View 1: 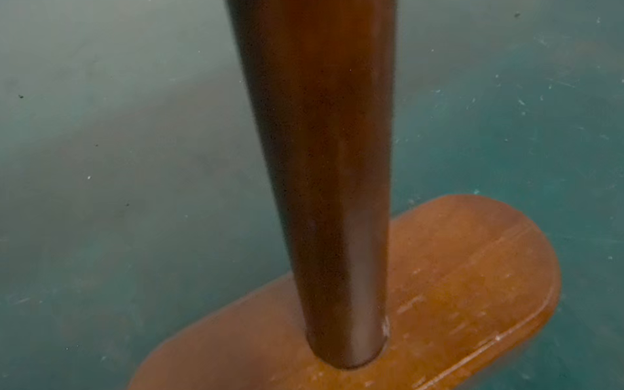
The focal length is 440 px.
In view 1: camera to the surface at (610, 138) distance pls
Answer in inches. 6.3
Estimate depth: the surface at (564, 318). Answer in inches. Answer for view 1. 4.9
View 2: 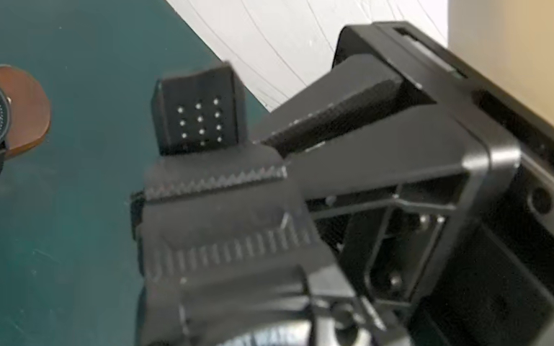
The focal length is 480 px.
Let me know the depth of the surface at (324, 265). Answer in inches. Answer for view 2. 3.2
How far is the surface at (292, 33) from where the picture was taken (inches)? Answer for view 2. 28.0
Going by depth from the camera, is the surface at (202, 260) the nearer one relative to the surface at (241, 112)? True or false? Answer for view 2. true
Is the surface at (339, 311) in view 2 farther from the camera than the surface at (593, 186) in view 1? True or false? false
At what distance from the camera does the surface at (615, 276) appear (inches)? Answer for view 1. 5.1
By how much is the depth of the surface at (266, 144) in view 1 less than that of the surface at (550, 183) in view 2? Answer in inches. 2.0
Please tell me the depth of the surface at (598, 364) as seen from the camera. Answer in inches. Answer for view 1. 4.6
